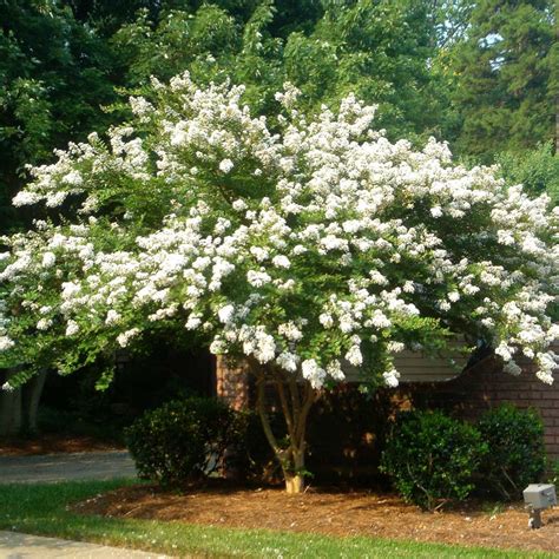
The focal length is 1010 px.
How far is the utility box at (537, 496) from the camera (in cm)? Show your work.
Edge pixels: (523, 496), (556, 496)
Actual size ≈ 28.8 cm
Size in the image = 556 - 523 = 33 px
Distance = focal length · actual size / size in the image = 1010 · 28.8 / 33 = 881.5 cm
